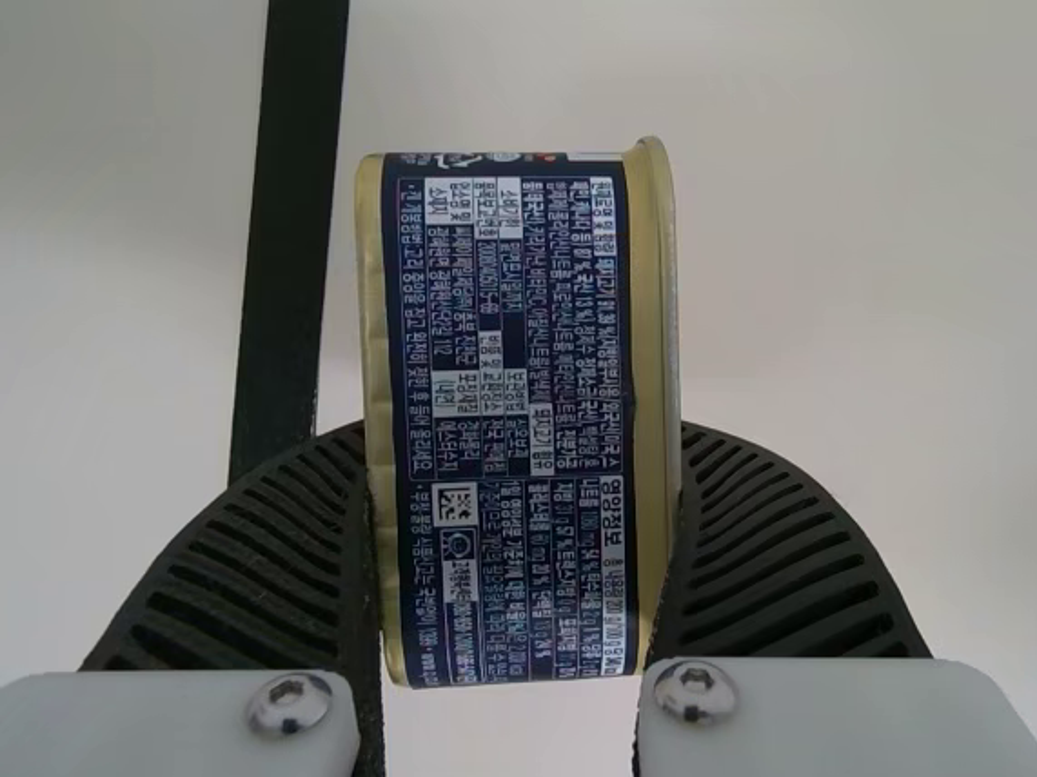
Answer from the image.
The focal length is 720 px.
1. What's the minimum gripper opening that fits around the can seen at [518, 300] in cm? No need to be exact.
about 5 cm
2. how long is the can seen at [518, 300]
(in cm) No need to be exact.
about 8 cm
